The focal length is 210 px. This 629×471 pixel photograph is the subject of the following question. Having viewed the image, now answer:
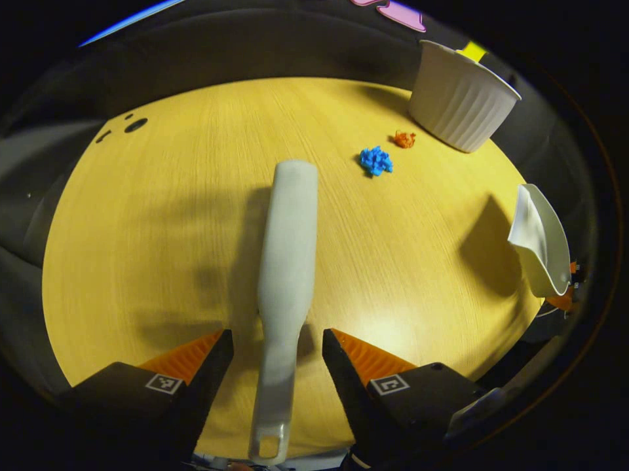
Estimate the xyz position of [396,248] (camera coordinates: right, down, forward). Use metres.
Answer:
(0.086, 0.015, 0.208)

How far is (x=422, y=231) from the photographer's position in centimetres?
22.4

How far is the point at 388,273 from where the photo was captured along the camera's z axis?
0.194 metres

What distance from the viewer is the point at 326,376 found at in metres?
0.143

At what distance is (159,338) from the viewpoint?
126mm

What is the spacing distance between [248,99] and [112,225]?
328mm

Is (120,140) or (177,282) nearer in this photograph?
(177,282)

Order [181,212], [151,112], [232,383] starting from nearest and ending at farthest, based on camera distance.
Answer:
[232,383], [181,212], [151,112]

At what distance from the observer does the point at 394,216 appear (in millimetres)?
226

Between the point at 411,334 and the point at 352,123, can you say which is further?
the point at 352,123

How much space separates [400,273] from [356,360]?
4.77 inches

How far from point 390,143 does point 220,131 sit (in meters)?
0.259

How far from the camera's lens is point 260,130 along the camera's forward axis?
0.254 metres

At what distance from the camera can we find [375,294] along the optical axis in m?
0.183

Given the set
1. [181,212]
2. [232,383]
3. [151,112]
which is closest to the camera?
[232,383]

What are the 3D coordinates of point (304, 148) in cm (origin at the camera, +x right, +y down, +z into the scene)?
(-0.8, -12.9, 25.1)

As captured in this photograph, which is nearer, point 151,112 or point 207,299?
point 207,299

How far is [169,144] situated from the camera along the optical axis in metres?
0.221

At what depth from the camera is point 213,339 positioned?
11.0 cm

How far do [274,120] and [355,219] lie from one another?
0.211 metres

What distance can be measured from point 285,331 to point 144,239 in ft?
0.575

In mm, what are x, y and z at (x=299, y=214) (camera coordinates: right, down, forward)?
(-10, -15, 137)

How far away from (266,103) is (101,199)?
1.045 feet
